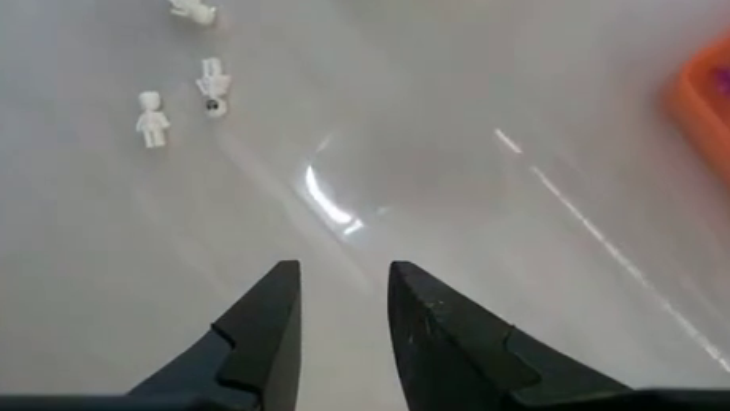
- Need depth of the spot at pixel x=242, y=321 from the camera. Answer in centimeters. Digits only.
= 7.5
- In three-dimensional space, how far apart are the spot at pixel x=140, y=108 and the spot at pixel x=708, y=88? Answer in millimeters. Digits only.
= 322
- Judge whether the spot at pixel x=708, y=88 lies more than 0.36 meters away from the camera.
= no
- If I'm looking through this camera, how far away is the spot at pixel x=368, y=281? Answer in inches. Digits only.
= 12.5
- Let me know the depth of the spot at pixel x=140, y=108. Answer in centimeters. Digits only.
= 31.7
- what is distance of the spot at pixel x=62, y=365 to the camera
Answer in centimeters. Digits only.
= 34.4
